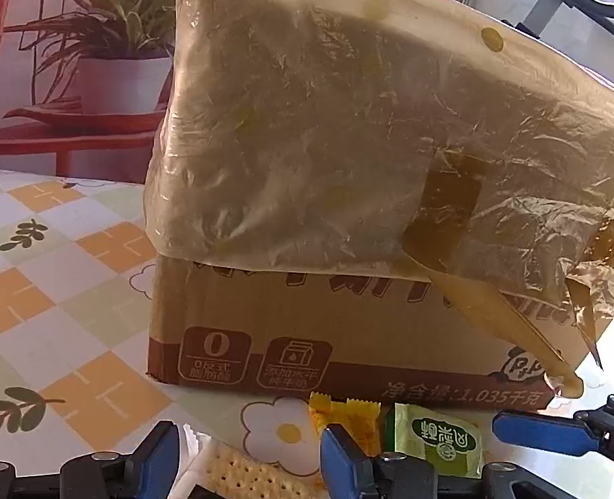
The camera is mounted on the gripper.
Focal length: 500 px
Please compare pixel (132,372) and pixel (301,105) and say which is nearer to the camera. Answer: Pixel (301,105)
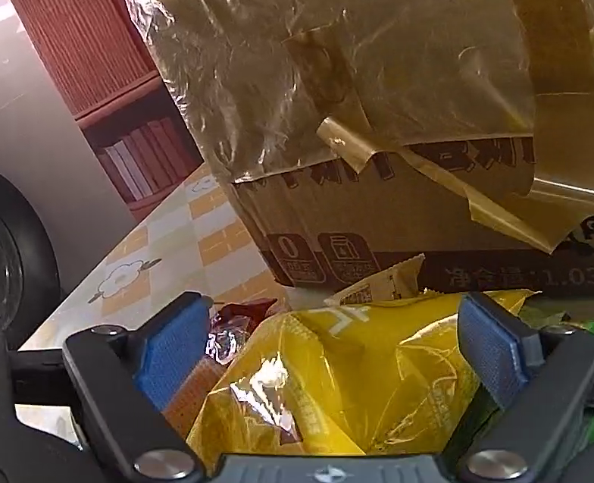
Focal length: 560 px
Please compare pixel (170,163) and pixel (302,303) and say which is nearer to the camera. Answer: Pixel (302,303)
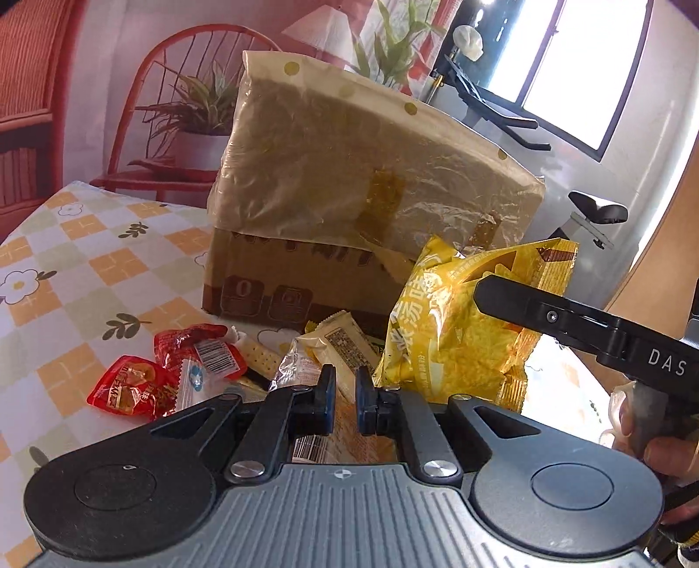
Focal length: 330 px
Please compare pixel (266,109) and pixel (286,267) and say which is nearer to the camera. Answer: Pixel (266,109)
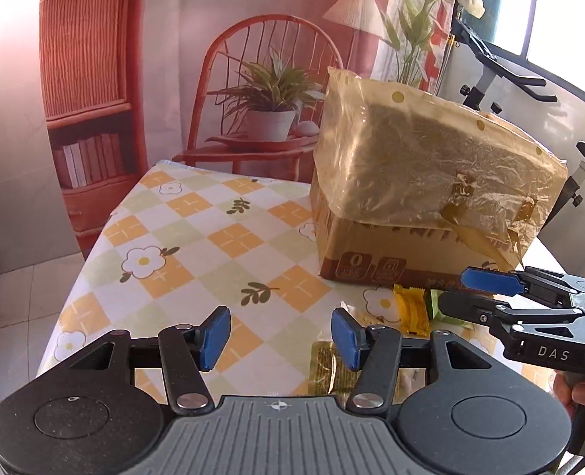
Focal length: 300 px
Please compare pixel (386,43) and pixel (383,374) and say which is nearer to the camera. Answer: Pixel (383,374)
